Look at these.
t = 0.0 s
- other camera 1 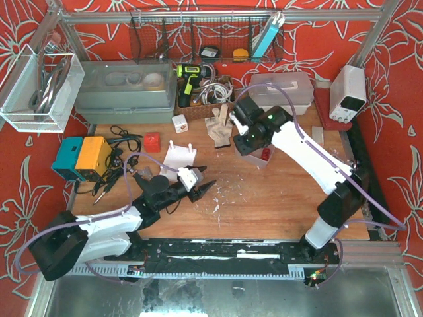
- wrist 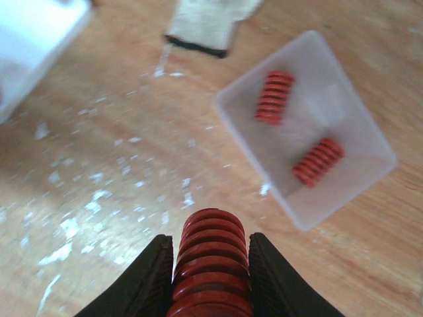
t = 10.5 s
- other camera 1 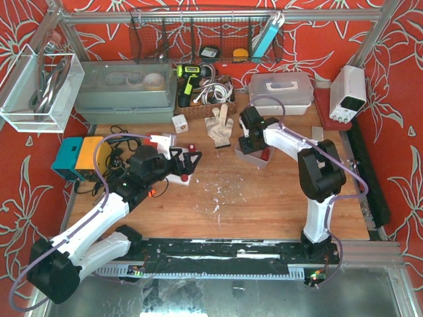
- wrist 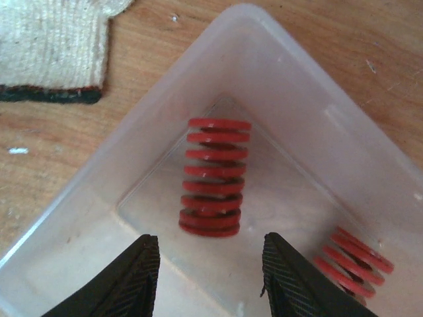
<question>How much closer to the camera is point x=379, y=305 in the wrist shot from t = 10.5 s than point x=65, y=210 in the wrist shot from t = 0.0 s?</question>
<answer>5.3 in.</answer>
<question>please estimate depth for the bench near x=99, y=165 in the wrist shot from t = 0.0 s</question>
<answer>11.1 in.</answer>
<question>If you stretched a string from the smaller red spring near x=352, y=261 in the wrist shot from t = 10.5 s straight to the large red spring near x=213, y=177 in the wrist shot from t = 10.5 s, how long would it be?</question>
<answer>3.0 in.</answer>
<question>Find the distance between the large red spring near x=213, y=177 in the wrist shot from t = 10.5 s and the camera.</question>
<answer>4.4 in.</answer>
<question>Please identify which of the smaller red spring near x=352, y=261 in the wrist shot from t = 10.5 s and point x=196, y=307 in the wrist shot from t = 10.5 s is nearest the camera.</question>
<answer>The smaller red spring near x=352, y=261 in the wrist shot from t = 10.5 s.</answer>
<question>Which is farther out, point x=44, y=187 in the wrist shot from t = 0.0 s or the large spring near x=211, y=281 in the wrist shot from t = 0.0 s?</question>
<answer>Point x=44, y=187 in the wrist shot from t = 0.0 s.</answer>
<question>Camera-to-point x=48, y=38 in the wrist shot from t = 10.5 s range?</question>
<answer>4.9 in.</answer>
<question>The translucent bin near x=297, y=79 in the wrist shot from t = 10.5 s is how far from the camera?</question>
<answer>5.3 in.</answer>
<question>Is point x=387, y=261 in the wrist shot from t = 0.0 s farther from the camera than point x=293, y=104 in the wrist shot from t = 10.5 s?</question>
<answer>Yes.</answer>
